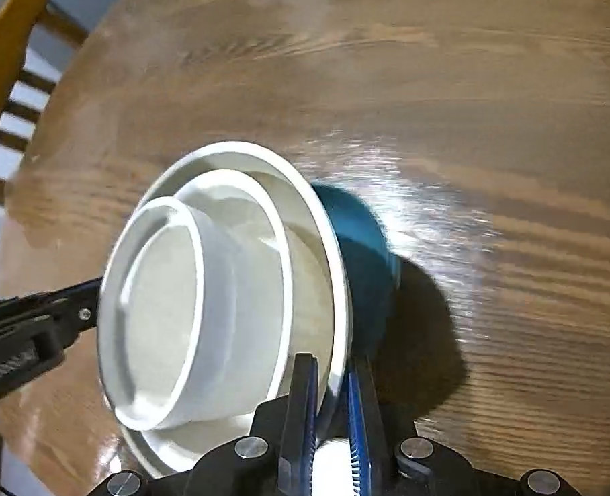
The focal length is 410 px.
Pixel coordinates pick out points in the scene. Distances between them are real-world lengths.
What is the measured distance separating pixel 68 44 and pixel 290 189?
0.75m

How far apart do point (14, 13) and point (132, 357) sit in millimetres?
715

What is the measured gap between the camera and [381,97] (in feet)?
0.81

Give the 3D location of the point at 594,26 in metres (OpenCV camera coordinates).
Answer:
(0.194, -0.154, 0.201)

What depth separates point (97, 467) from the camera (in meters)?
0.25

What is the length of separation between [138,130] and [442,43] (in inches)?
10.56

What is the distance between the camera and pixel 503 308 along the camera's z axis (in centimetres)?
18.1

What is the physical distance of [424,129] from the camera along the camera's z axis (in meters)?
0.23

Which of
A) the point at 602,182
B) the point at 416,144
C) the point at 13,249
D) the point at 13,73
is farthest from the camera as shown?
the point at 13,73

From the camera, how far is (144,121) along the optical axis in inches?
13.76

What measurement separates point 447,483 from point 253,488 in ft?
0.12

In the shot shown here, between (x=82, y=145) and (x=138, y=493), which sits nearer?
(x=138, y=493)

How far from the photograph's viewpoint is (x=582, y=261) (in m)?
0.17

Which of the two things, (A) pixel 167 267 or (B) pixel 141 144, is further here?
(B) pixel 141 144

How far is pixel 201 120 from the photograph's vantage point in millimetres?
313

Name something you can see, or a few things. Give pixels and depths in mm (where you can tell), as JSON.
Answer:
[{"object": "table", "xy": [568, 138], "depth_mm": 190}, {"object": "big plate", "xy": [326, 259]}]

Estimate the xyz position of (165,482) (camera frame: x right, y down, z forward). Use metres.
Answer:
(-0.029, 0.048, 0.071)

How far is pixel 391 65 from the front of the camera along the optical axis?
25.4cm
